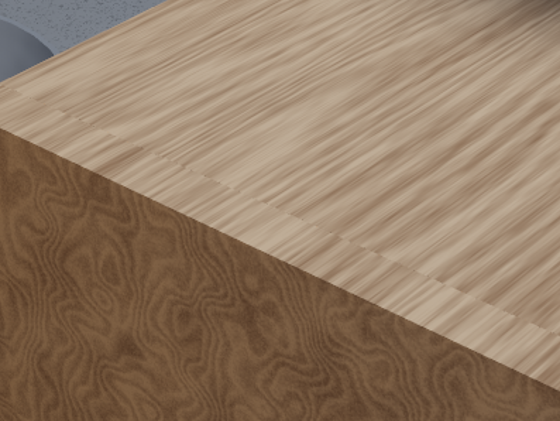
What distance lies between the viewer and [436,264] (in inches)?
11.22

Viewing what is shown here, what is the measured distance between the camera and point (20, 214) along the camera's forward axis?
1.071 feet

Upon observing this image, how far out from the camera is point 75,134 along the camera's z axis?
0.318m

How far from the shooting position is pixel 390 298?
0.904ft

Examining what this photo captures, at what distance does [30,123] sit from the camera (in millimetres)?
321

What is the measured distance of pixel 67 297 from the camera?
32.8 centimetres

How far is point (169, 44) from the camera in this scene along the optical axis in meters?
0.351
